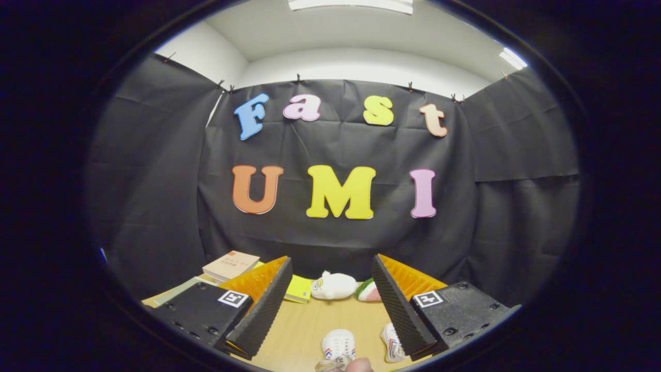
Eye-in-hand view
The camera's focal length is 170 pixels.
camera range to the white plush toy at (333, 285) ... 20.5 in
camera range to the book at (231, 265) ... 20.5 in
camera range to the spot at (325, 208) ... 33.4 in
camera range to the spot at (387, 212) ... 32.7 in
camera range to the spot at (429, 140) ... 33.1 in
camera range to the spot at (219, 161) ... 34.1 in
